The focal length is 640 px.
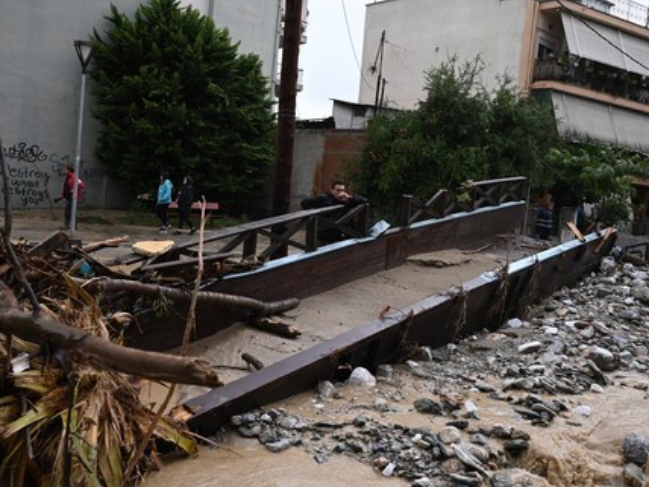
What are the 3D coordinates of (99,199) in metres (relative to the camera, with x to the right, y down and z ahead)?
(-6.89, -1.35, 20.06)

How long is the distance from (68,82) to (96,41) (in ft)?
4.83

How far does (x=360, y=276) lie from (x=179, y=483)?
448 centimetres

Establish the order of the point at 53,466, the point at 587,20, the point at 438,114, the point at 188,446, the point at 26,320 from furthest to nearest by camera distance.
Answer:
the point at 587,20 > the point at 438,114 > the point at 188,446 > the point at 53,466 > the point at 26,320

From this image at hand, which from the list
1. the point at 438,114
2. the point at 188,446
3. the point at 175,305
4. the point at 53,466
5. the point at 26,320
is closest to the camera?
the point at 26,320

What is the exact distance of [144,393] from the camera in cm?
463

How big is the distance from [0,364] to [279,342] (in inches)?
117

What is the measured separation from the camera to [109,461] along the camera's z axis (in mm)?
3519

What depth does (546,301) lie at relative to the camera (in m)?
9.18

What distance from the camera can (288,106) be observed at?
871cm

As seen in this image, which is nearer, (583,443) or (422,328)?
(583,443)

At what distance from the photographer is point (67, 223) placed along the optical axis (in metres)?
15.2

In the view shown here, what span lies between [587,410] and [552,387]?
0.47 metres

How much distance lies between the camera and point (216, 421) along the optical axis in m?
4.33

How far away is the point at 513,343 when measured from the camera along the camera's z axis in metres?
7.14

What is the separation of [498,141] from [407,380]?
1181 centimetres

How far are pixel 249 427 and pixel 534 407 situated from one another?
2318 millimetres

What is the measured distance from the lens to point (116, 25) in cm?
1923

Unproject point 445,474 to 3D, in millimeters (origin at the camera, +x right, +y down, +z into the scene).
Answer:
(754, 1438, 4012)

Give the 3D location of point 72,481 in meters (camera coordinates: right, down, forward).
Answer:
(-1.23, 1.16, 3.22)

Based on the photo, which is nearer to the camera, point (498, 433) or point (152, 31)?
point (498, 433)

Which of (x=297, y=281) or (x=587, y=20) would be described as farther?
(x=587, y=20)

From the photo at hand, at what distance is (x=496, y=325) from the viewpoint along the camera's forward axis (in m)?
7.88
